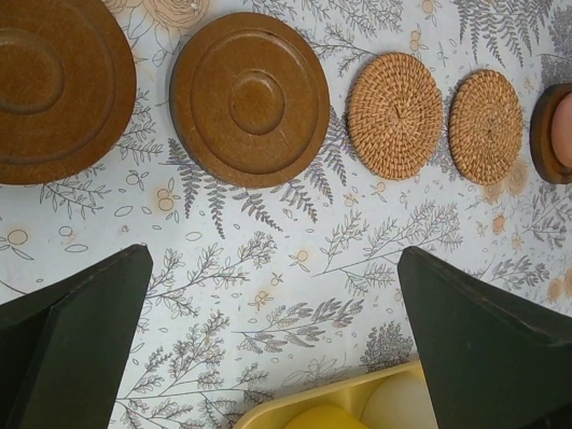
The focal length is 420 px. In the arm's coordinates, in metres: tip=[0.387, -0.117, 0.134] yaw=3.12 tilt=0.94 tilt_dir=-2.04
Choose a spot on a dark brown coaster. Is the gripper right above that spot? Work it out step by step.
Dark brown coaster: pixel (36, 67)
Going straight down, the gripper lands at: (172, 222)
Offset right in the image ≈ -0.070 m
Offset up in the image ≈ 0.082 m
Image right, in the arm's axes = (cos(yaw), sin(yaw)) = (cos(3.12), sin(3.12)) = (-1.000, 0.022)
Image up, in the arm's axes = (-sin(yaw), cos(yaw)) = (-0.022, -1.000)
Move = offset right · image right + offset up · image up = -0.070 · (-1.000, 0.022) + 0.082 · (-0.022, -1.000) = (0.068, -0.084) m
New position = tip + move = (0.387, -0.117) + (0.068, -0.084) = (0.455, -0.201) m
Distance to move = √(0.068² + (-0.084)²) = 0.108 m
Lined up (within 0.02 m)? 0.108 ≥ 0.02, so no
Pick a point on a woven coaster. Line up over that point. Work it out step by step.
Woven coaster: pixel (394, 109)
Going straight down, the gripper lands at: (172, 222)
Offset right in the image ≈ 0.171 m
Offset up in the image ≈ 0.081 m
Image right, in the arm's axes = (cos(yaw), sin(yaw)) = (cos(3.12), sin(3.12)) = (-1.000, 0.022)
Image up, in the arm's axes = (-sin(yaw), cos(yaw)) = (-0.022, -1.000)
Move = offset right · image right + offset up · image up = 0.171 · (-1.000, 0.022) + 0.081 · (-0.022, -1.000) = (-0.173, -0.077) m
New position = tip + move = (0.387, -0.117) + (-0.173, -0.077) = (0.214, -0.194) m
Distance to move = √((-0.173)² + (-0.077)²) = 0.189 m
Lined up before the move (within 0.02 m)? 0.189 ≥ 0.02, so no
